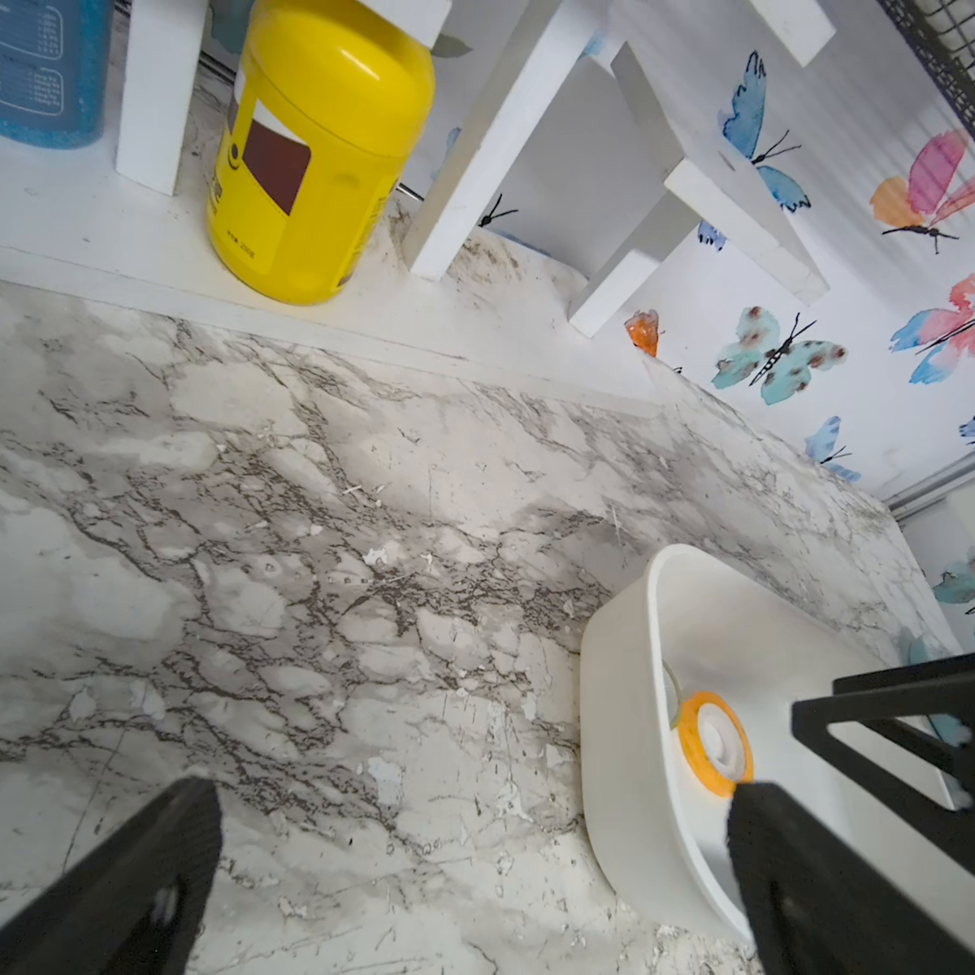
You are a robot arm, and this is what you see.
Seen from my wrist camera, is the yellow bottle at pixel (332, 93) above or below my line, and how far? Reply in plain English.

I'd say 12.2 cm up.

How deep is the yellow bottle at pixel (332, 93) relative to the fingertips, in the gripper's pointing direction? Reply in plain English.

I'd say 18.0 cm.

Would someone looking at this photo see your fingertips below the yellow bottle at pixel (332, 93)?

Yes.

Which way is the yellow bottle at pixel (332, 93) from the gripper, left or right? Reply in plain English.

For the yellow bottle at pixel (332, 93), it's left.

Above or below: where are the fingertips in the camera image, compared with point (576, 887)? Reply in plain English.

In the camera image, the fingertips are above point (576, 887).

